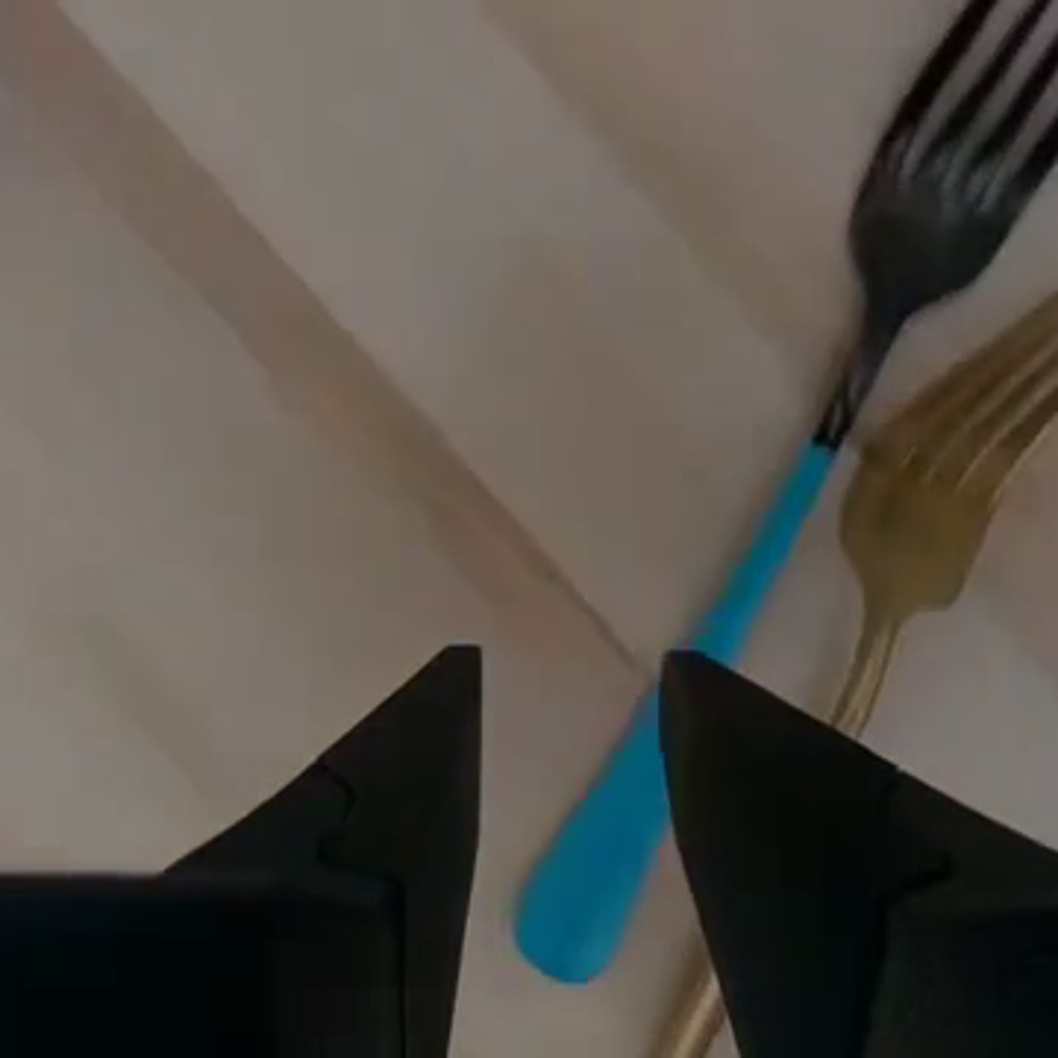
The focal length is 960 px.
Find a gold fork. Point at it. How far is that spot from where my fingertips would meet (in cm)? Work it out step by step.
Where the fingertips would meet: pixel (588, 704), depth ≈ 11.0 cm
Gold fork: pixel (941, 456), depth ≈ 14.4 cm
Ahead = object depth - fingertip depth = 14.4 - 11.0 = 3.4 cm
Right of the fingertips ≈ 5.7 cm
Down from the fingertips ≈ -3.1 cm
Straight-line distance = sqrt(ahead^2 + right^2 + down^2) = sqrt(3.4^2 + 5.7^2 + (-3.1)^2) = 7.3 cm
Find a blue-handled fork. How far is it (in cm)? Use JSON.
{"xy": [947, 186], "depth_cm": 13.9}
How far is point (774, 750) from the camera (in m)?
0.08
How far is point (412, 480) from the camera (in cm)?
15.4
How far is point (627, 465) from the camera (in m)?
0.15
